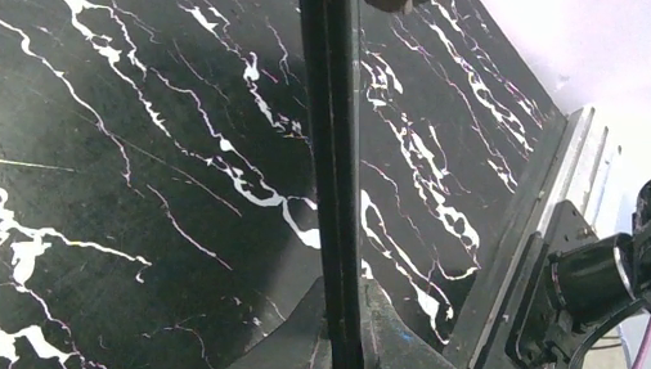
range to the spot at pixel (202, 35) = 12.5 inches.
the spot at pixel (26, 98) depth (from camera) = 9.5 inches.
true distance the spot at pixel (26, 98) to the spot at pixel (34, 176) = 1.4 inches.
farther target (the spot at pixel (539, 206), the spot at pixel (34, 176)) = The spot at pixel (539, 206).
depth to the spot at pixel (393, 237) = 13.6 inches.
excess range of the spot at pixel (102, 257) relative to the spot at pixel (349, 140) = 6.0 inches.
